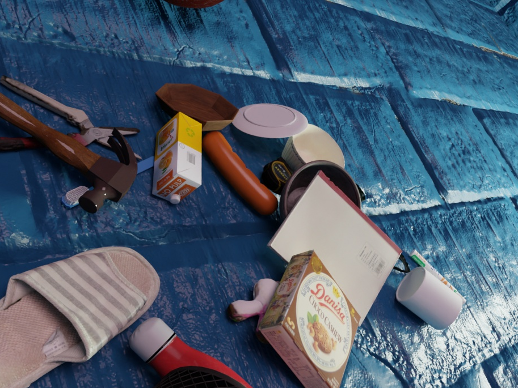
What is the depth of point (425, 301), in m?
0.899
